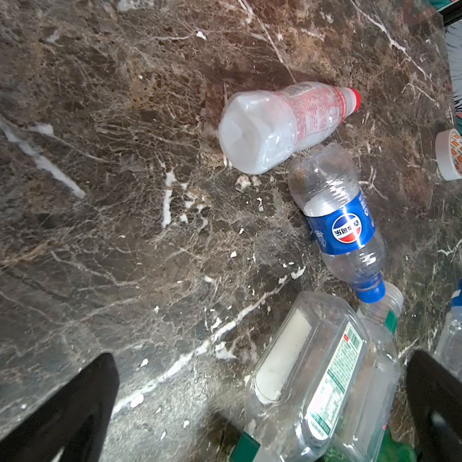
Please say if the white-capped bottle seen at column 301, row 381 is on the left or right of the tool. Right.
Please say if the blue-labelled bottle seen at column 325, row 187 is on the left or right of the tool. Right.
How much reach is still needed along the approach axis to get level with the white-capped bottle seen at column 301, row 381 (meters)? 0.07 meters.
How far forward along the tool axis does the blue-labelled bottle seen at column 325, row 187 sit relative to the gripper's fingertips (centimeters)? 17 centimeters.
